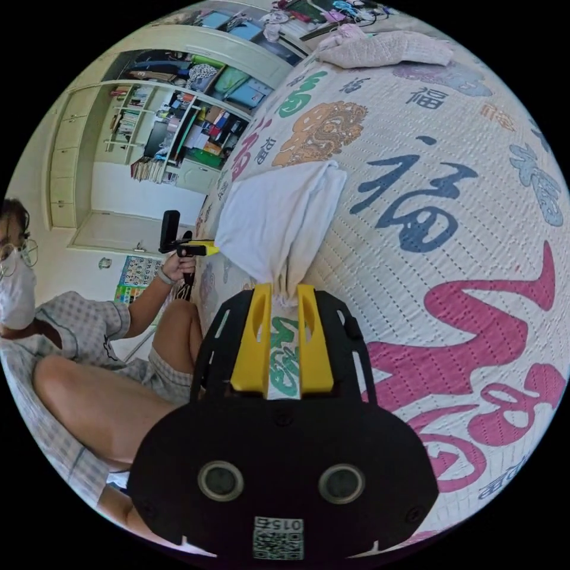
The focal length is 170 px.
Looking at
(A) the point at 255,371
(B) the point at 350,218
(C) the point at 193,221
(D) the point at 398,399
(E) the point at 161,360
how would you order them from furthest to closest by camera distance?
(C) the point at 193,221
(E) the point at 161,360
(B) the point at 350,218
(D) the point at 398,399
(A) the point at 255,371

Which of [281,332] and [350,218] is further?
[281,332]

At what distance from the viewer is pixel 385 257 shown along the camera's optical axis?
10.9 centimetres

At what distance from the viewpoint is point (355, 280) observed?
12.7cm

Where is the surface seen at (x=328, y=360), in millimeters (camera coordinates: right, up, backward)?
(18, -30, -68)

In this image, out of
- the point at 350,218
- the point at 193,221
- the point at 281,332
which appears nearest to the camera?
the point at 350,218

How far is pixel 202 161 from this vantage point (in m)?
1.412

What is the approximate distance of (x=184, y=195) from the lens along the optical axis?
1.993 m

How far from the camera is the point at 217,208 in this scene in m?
0.438

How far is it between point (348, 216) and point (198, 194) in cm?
278.0

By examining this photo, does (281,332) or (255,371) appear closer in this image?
(255,371)

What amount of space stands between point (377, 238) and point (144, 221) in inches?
118.43

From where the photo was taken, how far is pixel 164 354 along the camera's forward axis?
40.6cm

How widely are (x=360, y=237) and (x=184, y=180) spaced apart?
2139 mm

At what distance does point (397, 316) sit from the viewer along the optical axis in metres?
0.100

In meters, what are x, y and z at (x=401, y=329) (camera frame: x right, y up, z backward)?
(0.079, -0.027, -0.097)

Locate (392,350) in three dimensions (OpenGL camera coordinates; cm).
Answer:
(7.5, -4.2, -10.0)

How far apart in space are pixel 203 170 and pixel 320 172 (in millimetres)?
2018

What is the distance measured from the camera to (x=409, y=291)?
0.314 feet

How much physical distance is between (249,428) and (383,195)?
167mm

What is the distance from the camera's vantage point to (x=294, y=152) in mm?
203

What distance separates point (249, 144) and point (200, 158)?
1739 mm

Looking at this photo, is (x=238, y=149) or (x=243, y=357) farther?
(x=238, y=149)
